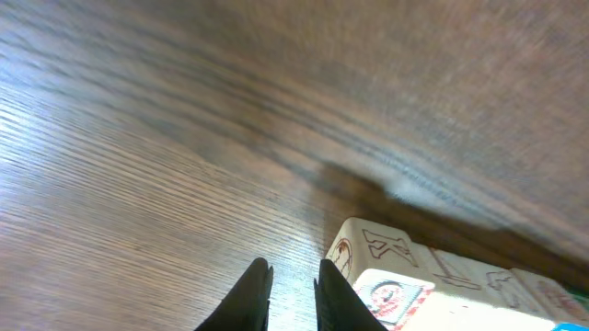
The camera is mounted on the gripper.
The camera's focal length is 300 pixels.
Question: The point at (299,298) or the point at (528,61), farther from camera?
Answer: the point at (299,298)

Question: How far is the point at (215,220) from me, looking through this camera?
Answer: approx. 12.8 cm

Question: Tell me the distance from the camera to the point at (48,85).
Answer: approx. 10.1 cm

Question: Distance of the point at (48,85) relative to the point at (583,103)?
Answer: approx. 19.3 cm

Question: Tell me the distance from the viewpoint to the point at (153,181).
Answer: approx. 11.9 cm

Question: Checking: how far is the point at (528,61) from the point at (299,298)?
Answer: approx. 13.9 cm

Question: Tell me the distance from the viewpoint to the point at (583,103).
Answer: approx. 11.1 cm

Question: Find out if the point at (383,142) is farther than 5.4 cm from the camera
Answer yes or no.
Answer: yes

